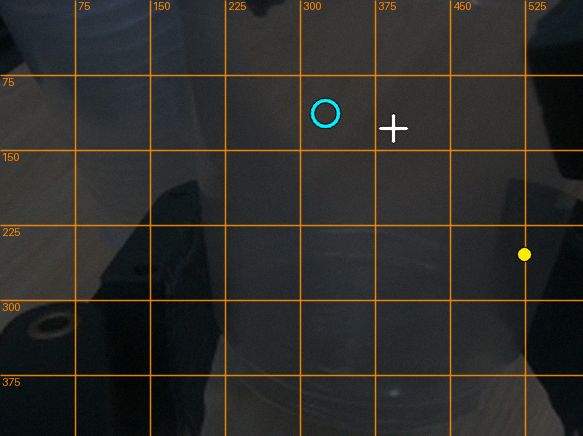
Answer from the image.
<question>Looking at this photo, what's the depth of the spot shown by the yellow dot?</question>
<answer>Roughly 78 millimeters from the viewpoint.</answer>
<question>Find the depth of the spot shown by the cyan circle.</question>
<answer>Looks like 69 millimeters.</answer>
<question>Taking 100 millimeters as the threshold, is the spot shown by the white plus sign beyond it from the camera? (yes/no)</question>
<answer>no</answer>
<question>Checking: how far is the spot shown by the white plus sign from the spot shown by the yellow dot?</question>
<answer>Looks like 27 millimeters.</answer>
